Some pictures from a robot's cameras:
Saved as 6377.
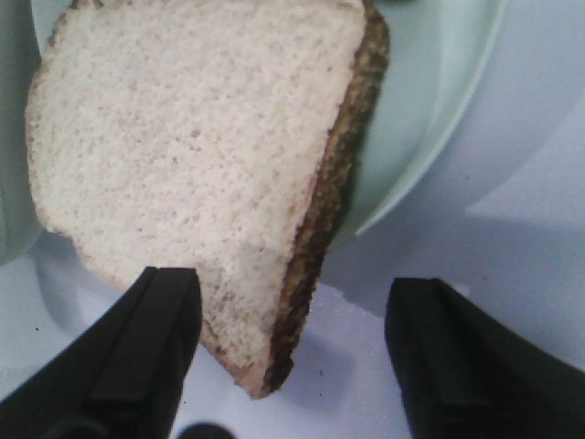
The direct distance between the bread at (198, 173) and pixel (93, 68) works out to 6.3 centimetres.
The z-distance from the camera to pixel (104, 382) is 7.2 centimetres.
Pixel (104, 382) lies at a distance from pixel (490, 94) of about 10.5 centimetres.
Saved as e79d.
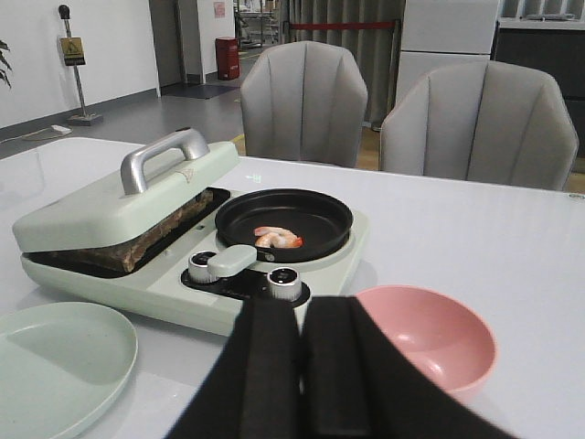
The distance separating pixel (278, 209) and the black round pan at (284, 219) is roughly 2.8 centimetres.
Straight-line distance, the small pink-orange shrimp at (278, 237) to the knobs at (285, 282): 10.0 centimetres.
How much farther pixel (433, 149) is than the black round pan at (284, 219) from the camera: 70.0 centimetres.
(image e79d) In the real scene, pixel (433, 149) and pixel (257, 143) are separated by 73.2 centimetres, point to point.
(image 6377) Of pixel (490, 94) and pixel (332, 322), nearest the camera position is pixel (490, 94).
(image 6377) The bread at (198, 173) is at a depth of 13.9 centimetres.
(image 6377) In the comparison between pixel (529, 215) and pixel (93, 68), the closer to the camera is pixel (529, 215).
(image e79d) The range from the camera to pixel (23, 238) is 47.1 centimetres.
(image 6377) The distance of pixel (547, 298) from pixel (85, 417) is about 10.7 centimetres.
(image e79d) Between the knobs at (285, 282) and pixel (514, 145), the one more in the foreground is the knobs at (285, 282).
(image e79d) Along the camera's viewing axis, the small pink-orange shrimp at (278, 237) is 50.3 centimetres out.
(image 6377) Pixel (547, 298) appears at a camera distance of 11.5 centimetres.
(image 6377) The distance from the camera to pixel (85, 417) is 6.7 centimetres.
